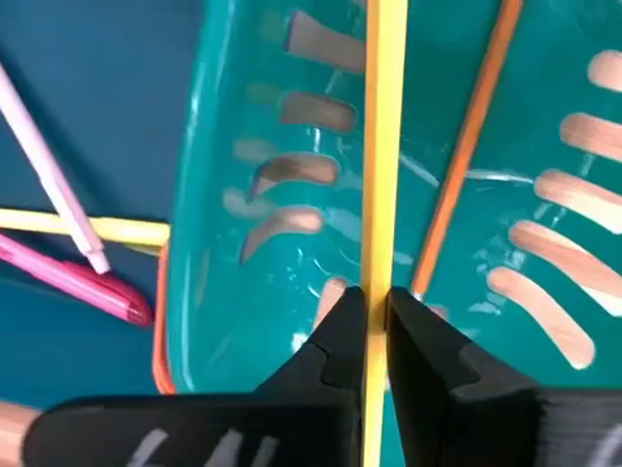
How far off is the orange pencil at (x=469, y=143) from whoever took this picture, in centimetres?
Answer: 18.8 cm.
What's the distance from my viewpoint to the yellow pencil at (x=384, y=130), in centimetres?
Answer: 8.5 cm.
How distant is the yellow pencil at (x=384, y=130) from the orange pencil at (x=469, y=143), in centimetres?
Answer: 12.0 cm.
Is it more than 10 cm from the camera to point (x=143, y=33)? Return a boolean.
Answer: True
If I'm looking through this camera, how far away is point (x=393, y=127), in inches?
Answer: 3.3 in.
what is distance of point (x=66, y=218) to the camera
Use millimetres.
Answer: 208 mm.
